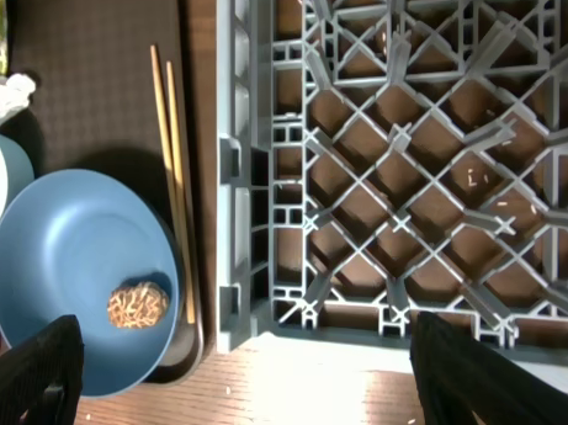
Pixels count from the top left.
Question: gap between jaw tips and the small brown wrinkled food chunk @ 137,307? (in cm) Digits only.
Answer: 28.8

